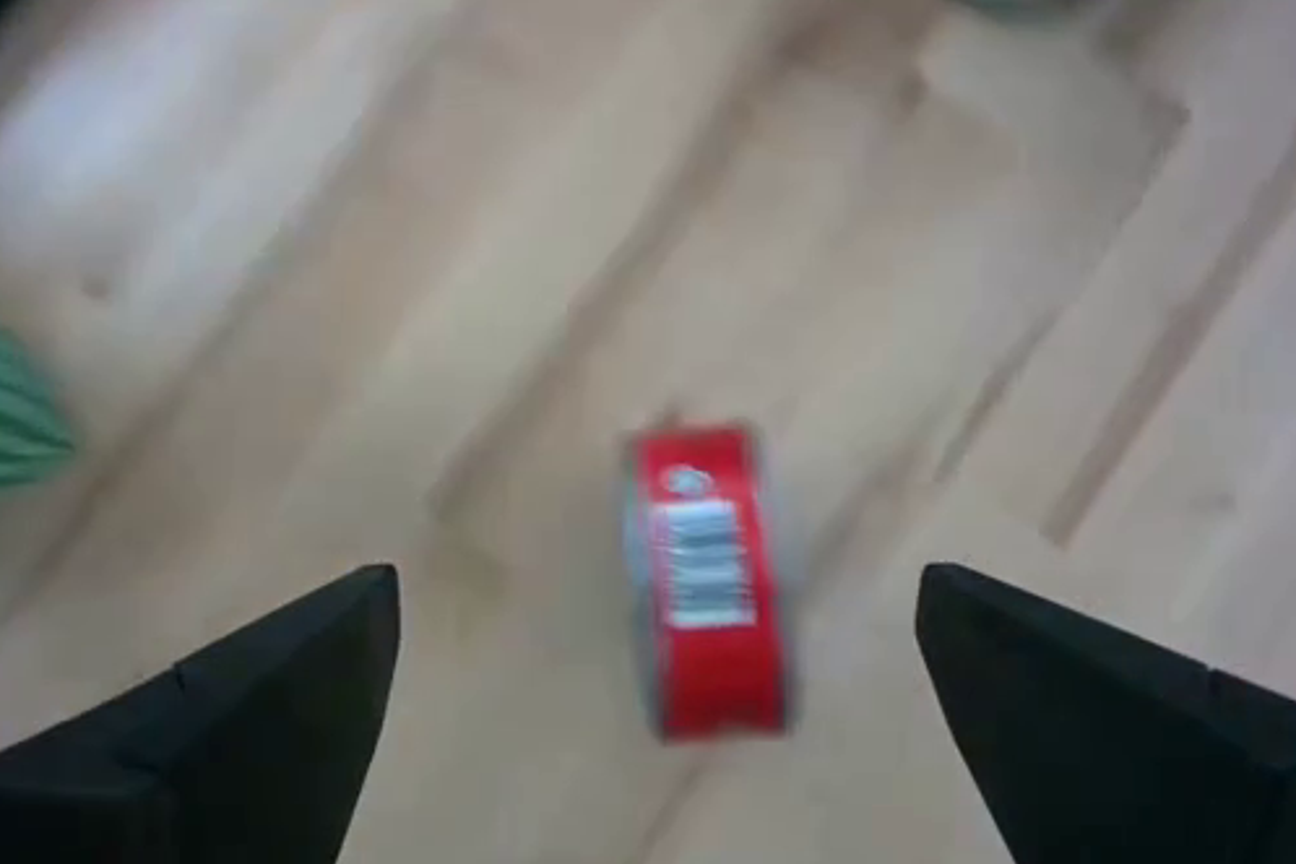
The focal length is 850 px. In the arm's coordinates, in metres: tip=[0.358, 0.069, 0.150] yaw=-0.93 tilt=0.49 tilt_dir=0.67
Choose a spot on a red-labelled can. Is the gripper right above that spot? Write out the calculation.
Red-labelled can: pixel (709, 579)
Going straight down, the gripper lands at: (639, 584)
Offset right in the picture ~ 0.016 m
Offset up in the picture ~ 0.001 m
Picture right, in the arm's axes = (cos(yaw), sin(yaw)) = (cos(-0.93), sin(-0.93)) = (0.598, -0.802)
Picture up, in the arm's axes = (-sin(yaw), cos(yaw)) = (0.802, 0.598)
Move = offset right * picture right + offset up * picture up = 0.016 * (0.598, -0.802) + 0.001 * (0.802, 0.598) = (0.010, -0.012) m
Goal = tip + move = (0.358, 0.069) + (0.010, -0.012) = (0.368, 0.057) m
Distance to move = sqrt(0.010**2 + (-0.012)**2) = 0.016 m
Lined up (within 0.02 m)? 0.016 < 0.02, so yes
